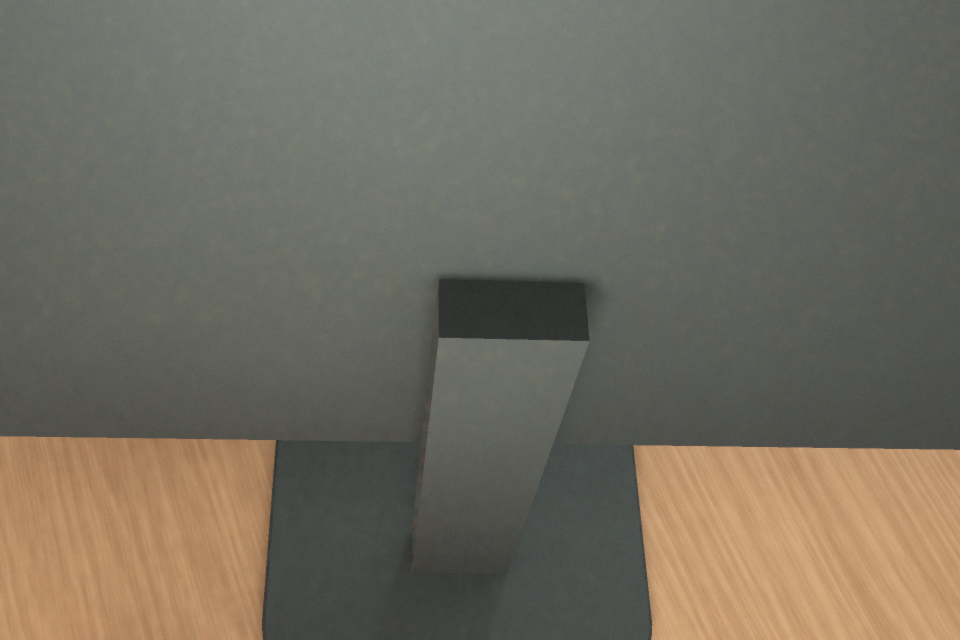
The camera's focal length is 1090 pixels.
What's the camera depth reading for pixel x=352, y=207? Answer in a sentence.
It's roughly 14.5 inches from the lens.

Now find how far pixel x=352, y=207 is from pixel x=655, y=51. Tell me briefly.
Looks like 4.6 inches.

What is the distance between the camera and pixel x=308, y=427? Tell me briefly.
About 20.2 inches from the camera.

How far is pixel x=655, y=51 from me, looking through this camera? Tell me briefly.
Roughly 12.1 inches.

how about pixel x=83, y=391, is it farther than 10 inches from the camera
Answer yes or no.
yes

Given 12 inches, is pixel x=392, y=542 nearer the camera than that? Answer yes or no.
no

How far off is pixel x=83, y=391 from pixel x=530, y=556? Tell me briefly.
Approximately 10.9 inches.

